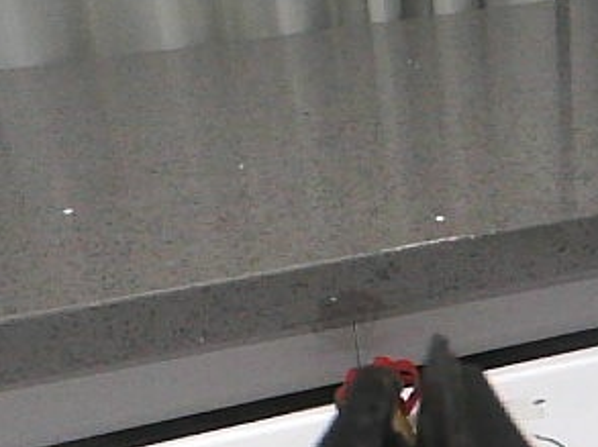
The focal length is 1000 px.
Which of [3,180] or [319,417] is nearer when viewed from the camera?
[319,417]

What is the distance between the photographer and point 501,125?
0.768 metres

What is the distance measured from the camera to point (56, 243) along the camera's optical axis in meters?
0.657

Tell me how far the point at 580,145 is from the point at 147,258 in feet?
1.028

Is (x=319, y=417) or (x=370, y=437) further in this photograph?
(x=319, y=417)

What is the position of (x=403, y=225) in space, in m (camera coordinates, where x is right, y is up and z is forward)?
(0.064, -0.001, 0.614)

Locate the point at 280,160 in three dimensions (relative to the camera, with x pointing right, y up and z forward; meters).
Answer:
(-0.013, 0.047, 0.755)

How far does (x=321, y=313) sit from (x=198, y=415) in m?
0.098

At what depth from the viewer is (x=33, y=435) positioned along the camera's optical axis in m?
0.601

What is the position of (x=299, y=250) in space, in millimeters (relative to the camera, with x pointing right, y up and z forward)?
(0, -16, 600)

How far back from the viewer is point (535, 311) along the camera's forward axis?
0.623 meters

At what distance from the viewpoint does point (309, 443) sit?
0.580m

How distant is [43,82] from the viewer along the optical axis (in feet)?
3.473

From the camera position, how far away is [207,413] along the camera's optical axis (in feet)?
2.021

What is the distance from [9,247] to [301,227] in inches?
7.24

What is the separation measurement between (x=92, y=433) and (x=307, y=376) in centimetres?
12.7

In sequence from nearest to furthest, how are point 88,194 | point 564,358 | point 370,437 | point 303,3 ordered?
1. point 370,437
2. point 564,358
3. point 88,194
4. point 303,3

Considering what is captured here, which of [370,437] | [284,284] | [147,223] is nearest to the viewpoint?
[370,437]

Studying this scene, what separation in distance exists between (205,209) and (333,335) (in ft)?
0.449

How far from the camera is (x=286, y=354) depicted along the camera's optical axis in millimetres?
606

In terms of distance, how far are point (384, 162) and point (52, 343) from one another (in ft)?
0.883

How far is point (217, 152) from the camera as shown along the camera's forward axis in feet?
2.585
